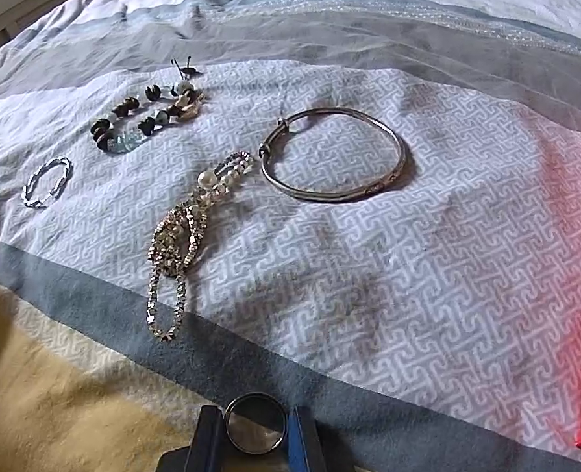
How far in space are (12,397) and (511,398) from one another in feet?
0.598

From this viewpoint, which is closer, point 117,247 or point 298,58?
point 117,247

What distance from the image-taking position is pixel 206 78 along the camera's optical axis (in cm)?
26.4

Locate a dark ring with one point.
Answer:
(254, 424)

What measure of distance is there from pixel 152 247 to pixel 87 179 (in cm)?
9.1

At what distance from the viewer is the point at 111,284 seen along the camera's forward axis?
0.495ft

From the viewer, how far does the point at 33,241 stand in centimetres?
18.5

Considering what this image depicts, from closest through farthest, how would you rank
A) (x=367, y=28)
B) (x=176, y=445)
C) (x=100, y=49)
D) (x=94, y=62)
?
(x=176, y=445) → (x=367, y=28) → (x=94, y=62) → (x=100, y=49)

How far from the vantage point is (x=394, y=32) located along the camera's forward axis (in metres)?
0.297

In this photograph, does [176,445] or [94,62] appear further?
[94,62]

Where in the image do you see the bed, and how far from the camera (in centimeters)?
(409, 289), 13.4 centimeters

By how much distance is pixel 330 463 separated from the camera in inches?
3.22

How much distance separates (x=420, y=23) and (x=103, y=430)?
37.9 cm

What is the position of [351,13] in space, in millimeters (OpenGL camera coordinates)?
(62, 217, -342)

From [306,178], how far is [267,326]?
7.7 cm

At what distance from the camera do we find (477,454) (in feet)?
0.309

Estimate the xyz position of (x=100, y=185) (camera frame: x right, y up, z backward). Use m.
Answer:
(-0.103, 0.032, -0.205)

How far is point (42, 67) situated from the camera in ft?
1.487

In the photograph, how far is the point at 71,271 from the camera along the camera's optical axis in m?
0.161
